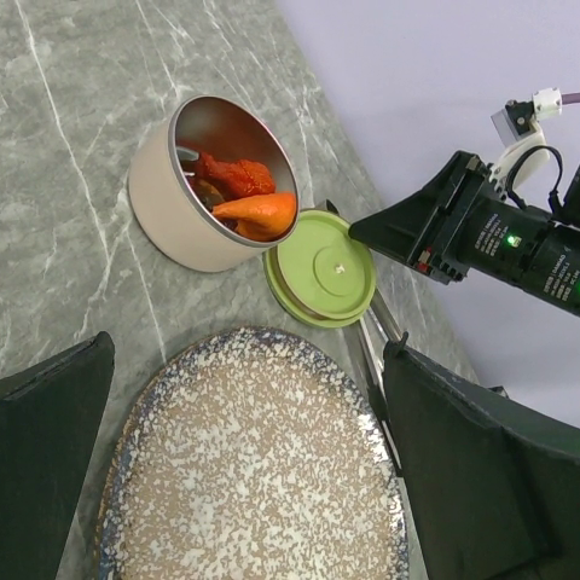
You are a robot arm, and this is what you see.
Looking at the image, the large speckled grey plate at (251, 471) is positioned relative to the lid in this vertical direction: down.
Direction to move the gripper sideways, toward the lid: right.
